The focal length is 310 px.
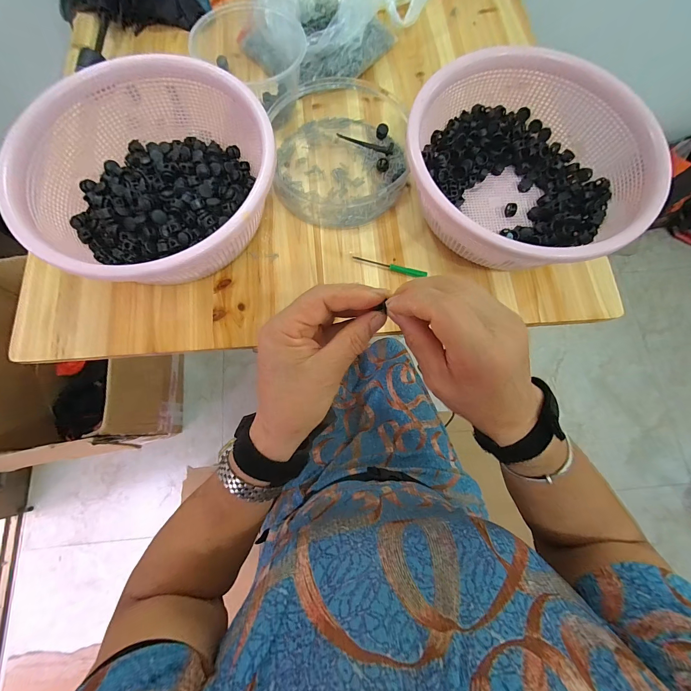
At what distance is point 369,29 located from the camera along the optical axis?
18.78 inches

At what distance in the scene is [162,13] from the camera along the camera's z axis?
1.639 feet

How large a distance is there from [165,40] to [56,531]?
1385mm

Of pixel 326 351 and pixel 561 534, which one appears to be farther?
pixel 561 534

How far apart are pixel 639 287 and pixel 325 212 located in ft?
5.154

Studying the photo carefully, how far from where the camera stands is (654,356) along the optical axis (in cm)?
123.4

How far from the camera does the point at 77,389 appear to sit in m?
1.053

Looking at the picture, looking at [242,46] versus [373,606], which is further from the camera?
[242,46]

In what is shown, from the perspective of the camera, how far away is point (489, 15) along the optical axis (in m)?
0.546

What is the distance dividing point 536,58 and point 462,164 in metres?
0.120

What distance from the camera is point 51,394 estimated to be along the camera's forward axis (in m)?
1.033

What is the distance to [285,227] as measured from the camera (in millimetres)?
424

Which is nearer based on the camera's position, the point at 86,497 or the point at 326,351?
the point at 326,351

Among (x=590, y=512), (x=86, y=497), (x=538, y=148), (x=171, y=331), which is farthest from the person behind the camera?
(x=86, y=497)

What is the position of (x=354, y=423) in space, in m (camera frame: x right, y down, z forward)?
(0.018, 0.156, 0.622)

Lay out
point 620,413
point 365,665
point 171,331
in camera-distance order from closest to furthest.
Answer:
point 365,665, point 171,331, point 620,413

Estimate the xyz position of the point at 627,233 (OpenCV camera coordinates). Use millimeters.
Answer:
(277, -110, 306)

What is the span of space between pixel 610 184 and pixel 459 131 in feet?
0.656

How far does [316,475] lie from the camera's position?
1.623ft

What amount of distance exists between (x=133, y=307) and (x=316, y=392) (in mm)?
320

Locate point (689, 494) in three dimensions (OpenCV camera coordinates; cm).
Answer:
(116.1, 50.4, 105.2)

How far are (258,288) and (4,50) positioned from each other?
1222 millimetres

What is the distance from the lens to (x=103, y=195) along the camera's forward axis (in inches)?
15.09
